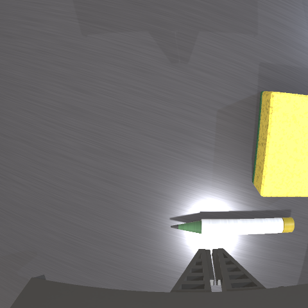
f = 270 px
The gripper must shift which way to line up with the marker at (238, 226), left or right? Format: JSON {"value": "right"}
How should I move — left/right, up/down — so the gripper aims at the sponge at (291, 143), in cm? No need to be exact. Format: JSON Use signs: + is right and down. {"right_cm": 8, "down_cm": -4}
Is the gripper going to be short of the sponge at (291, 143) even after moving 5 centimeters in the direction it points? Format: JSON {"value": true}
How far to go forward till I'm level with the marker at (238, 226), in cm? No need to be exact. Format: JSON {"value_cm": 12}
